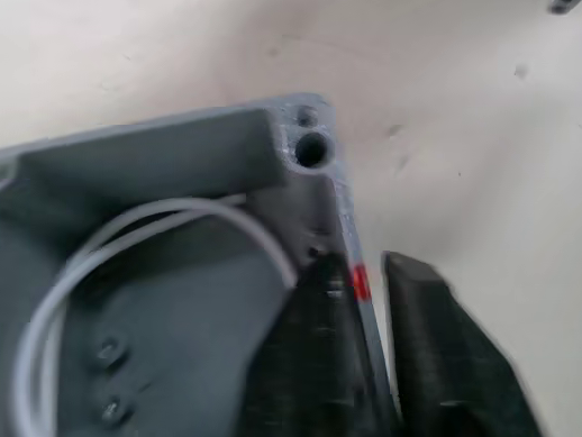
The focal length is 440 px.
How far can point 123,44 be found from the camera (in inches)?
5.62

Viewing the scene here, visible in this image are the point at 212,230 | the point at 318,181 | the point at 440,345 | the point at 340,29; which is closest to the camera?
the point at 440,345

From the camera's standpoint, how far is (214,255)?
4.66 inches

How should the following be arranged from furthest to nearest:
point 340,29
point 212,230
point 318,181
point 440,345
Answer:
point 340,29 → point 212,230 → point 318,181 → point 440,345

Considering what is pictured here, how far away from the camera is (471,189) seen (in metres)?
0.131

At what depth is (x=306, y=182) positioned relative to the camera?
0.089m

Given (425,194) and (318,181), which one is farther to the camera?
(425,194)

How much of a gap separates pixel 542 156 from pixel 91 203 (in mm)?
132

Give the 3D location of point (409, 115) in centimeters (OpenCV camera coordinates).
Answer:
(3.8, -3.3, 13.8)

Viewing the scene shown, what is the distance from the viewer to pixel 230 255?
0.118m

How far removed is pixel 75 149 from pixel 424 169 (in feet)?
0.306

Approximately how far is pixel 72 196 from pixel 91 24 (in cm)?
7.0

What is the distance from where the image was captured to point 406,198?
5.08 inches

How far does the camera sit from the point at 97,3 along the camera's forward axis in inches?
5.81

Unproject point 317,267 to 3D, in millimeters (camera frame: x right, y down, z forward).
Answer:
(5, 10, 89)

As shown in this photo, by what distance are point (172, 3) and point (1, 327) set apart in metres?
0.111

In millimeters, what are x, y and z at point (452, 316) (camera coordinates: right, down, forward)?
(27, 16, 71)

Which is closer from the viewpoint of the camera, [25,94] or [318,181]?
[318,181]

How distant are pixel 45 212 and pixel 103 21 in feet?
0.243

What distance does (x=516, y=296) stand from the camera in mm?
121

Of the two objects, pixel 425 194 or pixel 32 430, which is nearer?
pixel 32 430

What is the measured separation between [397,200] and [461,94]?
0.145 feet

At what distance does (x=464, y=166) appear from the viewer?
133 mm
